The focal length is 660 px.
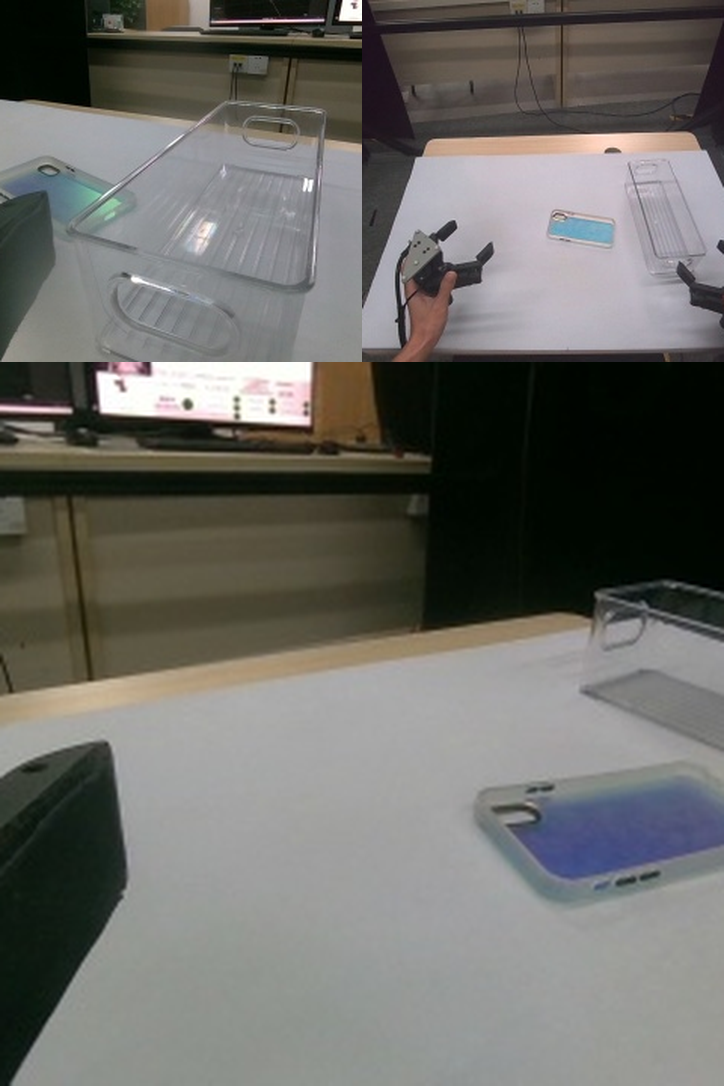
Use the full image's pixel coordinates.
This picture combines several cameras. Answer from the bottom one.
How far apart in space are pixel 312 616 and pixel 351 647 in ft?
4.064

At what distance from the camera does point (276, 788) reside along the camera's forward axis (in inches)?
12.97

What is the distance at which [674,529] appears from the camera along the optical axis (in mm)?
1162

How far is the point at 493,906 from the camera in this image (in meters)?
0.260

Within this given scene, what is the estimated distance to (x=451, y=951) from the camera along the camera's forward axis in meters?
0.237

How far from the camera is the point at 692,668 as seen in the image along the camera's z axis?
0.403 meters

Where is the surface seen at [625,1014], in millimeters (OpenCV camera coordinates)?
(88, 96, 215)

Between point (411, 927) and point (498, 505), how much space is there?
1.359m

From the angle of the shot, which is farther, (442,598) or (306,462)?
(442,598)

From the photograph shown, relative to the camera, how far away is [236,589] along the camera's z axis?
64.32 inches

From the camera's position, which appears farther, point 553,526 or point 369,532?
point 369,532

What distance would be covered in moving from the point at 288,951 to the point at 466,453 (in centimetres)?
134.0

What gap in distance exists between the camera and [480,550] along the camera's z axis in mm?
1488

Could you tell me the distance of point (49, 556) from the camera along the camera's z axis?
1337 mm

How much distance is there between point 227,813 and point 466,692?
214 mm

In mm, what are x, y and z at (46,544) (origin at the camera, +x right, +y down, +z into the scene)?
(-639, -364, 1326)

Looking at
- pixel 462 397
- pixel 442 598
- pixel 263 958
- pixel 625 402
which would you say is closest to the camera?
pixel 263 958
